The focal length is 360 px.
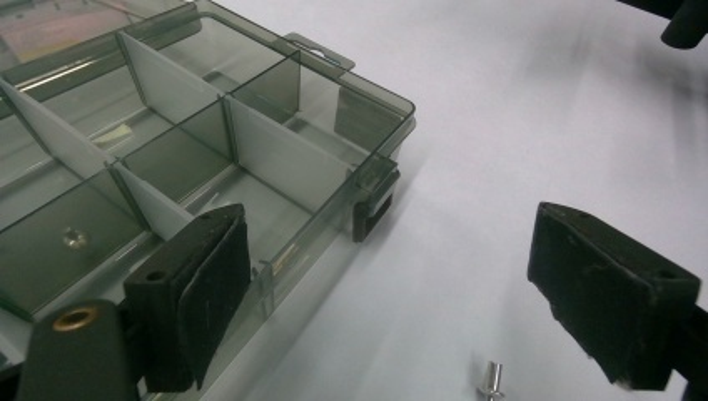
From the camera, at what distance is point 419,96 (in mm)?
232

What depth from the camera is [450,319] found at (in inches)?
5.70

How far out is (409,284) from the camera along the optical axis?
0.15 metres

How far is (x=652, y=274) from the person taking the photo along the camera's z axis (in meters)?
0.06

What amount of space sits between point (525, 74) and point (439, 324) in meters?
0.21

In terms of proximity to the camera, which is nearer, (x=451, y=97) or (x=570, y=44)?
(x=451, y=97)

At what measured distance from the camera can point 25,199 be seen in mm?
148

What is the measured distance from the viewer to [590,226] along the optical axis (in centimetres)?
7.9

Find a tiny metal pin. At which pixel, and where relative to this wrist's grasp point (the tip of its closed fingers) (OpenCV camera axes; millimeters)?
(493, 378), offset (40, 56, 16)

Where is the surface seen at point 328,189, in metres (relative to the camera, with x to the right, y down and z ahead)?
(-0.010, -0.004, 0.145)

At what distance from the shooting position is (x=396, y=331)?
0.14 metres

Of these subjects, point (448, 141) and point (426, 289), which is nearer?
point (426, 289)

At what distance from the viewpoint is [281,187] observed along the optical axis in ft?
0.54

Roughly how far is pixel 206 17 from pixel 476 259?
0.18m

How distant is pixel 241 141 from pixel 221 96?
22 mm

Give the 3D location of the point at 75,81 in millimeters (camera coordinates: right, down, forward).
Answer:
(-121, -52, 156)

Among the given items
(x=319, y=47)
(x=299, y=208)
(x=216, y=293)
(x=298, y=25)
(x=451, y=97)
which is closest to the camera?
(x=216, y=293)

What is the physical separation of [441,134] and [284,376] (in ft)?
0.50
